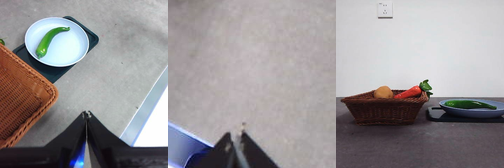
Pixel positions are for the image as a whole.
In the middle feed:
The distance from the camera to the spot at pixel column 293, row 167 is 14.7 inches.
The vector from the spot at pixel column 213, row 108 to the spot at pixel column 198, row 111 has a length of 0.7 inches.
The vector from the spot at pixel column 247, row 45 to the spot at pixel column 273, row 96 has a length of 2.5 inches.
